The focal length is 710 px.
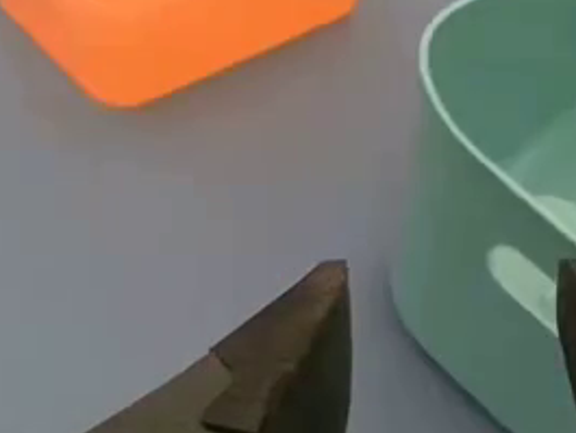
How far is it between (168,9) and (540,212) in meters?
0.188

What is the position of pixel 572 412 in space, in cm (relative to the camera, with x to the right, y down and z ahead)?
(9.1, 6.3, 21.8)

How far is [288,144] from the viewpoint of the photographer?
1.114 feet

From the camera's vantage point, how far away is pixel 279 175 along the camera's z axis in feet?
1.072

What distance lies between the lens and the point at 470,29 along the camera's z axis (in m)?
0.232

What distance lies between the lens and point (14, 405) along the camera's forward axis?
0.816 feet

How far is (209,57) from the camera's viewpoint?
0.346 meters

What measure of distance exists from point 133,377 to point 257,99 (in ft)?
0.507

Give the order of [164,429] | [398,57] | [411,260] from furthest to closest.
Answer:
1. [398,57]
2. [411,260]
3. [164,429]

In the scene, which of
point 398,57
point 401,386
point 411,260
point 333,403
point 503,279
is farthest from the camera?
point 398,57

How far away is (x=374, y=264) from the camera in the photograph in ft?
0.995

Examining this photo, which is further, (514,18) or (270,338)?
(514,18)

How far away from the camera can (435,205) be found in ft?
0.694

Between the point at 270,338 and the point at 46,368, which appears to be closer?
the point at 270,338

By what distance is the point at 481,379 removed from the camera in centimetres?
25.0

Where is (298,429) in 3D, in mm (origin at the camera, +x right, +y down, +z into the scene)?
(1, 22, 74)

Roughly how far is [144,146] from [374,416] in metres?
0.156

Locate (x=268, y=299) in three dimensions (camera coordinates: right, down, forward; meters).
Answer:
(-0.007, 0.033, 0.286)

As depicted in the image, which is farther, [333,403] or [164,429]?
[333,403]

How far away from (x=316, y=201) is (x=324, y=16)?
0.412 feet

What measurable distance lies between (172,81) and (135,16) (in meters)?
0.054

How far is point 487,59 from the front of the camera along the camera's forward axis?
0.262 metres

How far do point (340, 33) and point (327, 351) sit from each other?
0.338 m
